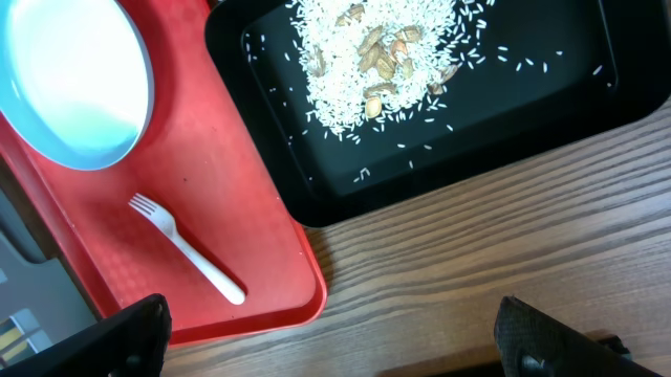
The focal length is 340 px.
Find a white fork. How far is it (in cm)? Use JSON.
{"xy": [152, 211], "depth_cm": 35.6}
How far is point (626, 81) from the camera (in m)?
0.230
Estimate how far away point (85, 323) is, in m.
0.432
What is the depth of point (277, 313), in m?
0.370
